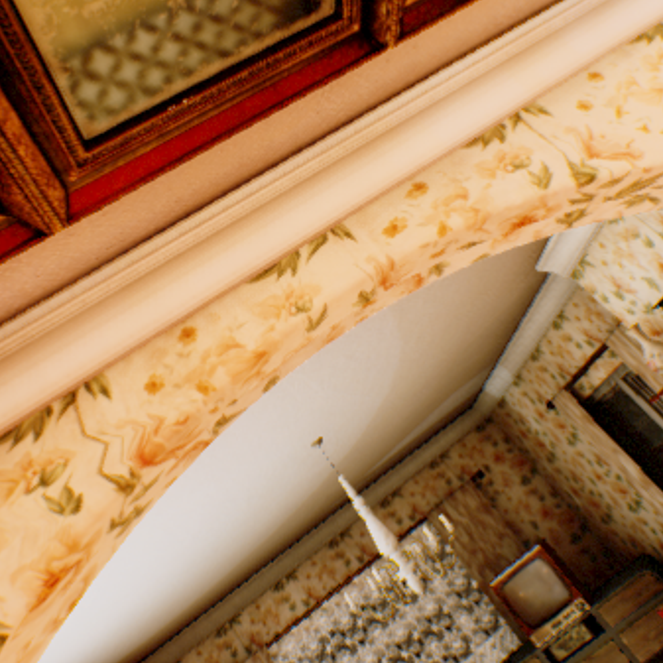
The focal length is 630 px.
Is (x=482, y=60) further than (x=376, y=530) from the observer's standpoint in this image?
No

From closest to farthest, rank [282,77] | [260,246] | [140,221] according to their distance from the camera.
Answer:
[282,77] < [140,221] < [260,246]

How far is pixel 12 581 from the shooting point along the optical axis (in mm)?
1525

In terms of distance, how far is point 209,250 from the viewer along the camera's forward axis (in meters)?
1.80

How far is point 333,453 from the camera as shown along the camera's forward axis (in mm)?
5705

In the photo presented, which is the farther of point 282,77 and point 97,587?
point 97,587

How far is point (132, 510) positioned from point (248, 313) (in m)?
0.60

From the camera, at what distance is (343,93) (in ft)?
5.90

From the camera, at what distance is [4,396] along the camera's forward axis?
1645 millimetres

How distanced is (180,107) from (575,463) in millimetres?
7153

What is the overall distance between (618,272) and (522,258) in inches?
24.3

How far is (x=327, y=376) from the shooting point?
3889mm

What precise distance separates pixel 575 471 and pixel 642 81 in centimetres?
627

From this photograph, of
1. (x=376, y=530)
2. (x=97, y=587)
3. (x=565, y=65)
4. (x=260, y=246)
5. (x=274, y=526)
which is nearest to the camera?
(x=260, y=246)

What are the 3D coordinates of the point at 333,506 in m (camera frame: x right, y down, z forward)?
(-0.01, 2.03, 8.08)

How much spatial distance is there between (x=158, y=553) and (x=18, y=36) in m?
4.18

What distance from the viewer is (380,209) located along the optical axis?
6.33ft

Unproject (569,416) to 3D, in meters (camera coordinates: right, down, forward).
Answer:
(2.35, 0.77, 6.73)

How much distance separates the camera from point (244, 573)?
305 inches

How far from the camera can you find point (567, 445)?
7.47 metres

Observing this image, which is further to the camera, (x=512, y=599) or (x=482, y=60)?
(x=512, y=599)

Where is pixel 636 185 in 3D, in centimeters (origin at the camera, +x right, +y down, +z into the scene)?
(98, -49, 206)

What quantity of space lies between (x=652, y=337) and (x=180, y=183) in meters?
3.92
